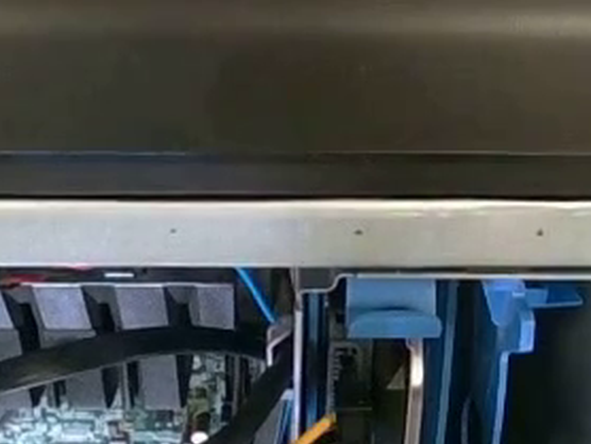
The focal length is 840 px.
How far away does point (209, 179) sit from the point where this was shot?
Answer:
About 4.9in.
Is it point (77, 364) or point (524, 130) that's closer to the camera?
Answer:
Point (524, 130).
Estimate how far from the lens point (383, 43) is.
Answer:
About 4.7in.
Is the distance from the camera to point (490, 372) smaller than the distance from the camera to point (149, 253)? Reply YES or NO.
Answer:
NO.
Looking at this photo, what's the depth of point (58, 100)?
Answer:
About 4.7in.
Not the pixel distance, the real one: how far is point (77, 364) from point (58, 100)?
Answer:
About 3.3in.
